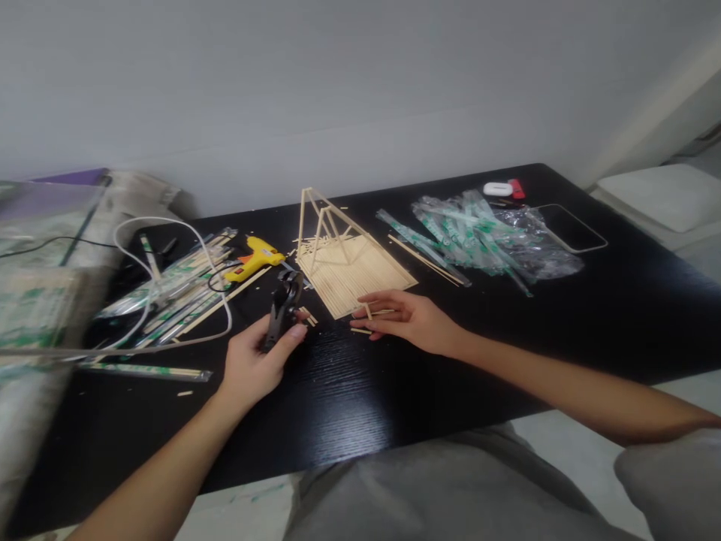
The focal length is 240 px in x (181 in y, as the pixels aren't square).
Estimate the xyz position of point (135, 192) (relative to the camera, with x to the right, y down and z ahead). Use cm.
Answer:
(-53.2, -24.6, 58.7)

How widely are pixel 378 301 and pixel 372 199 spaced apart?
342 millimetres

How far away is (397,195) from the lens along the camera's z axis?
53.1 centimetres

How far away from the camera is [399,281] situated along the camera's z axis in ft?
1.321

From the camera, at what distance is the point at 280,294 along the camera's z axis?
9.66 inches

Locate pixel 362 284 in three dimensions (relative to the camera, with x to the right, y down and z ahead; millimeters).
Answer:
(3, 31, 410)

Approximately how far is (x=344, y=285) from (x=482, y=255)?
25.6cm

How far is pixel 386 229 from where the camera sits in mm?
532

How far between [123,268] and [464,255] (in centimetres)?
64.0

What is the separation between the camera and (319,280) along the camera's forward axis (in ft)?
1.383

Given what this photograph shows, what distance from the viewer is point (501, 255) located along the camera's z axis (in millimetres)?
408

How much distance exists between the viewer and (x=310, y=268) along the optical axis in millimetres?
439

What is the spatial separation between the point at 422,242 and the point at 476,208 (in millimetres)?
150

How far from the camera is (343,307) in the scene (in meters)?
0.388

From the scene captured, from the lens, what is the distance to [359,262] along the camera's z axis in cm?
43.3

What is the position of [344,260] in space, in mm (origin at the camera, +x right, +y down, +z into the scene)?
(-29, -25, 439)
